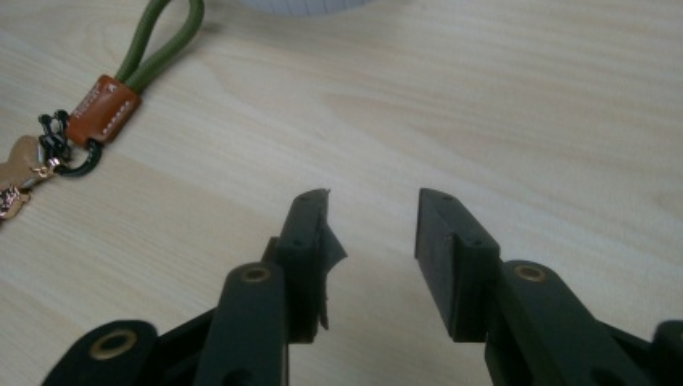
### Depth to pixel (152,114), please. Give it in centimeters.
18.8 centimeters

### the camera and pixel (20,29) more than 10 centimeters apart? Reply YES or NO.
YES

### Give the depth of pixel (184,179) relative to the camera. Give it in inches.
6.8 inches

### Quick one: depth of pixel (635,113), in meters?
0.146 meters

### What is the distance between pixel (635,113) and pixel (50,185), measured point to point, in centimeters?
28.2 centimeters

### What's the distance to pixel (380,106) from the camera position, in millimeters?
167 millimeters

